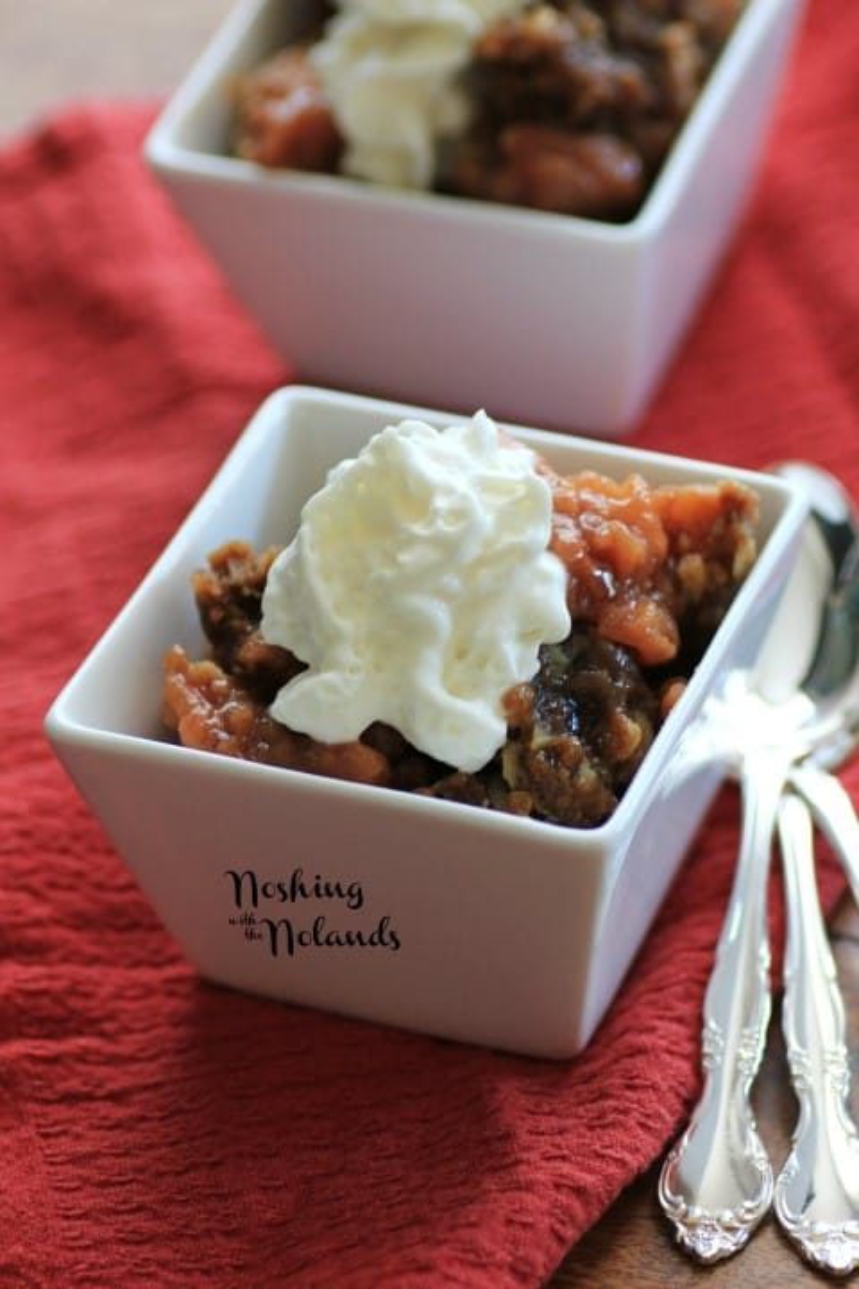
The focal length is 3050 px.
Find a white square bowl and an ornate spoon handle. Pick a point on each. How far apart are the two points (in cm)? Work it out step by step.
White square bowl: at (396, 854), depth ≈ 48.1 cm
Ornate spoon handle: at (731, 1053), depth ≈ 50.8 cm
Offset in the image plane ≈ 6.6 cm
Depth offset = 50.8 - 48.1 = 2.7 cm
Straight-line distance = sqrt(offset in the image plane^2 + depth offset^2) = sqrt(6.6^2 + 2.7^2) = 7.1 cm
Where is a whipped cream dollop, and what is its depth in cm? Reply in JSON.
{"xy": [419, 591], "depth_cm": 48.2}
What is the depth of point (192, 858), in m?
0.502
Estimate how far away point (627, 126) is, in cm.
62.6
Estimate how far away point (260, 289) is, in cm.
64.8
